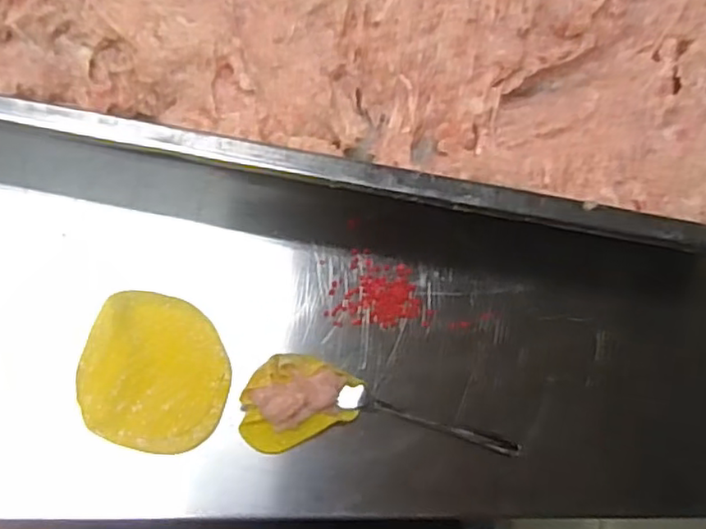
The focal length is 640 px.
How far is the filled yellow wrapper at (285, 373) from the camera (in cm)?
33.3
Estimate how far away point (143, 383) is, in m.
0.337
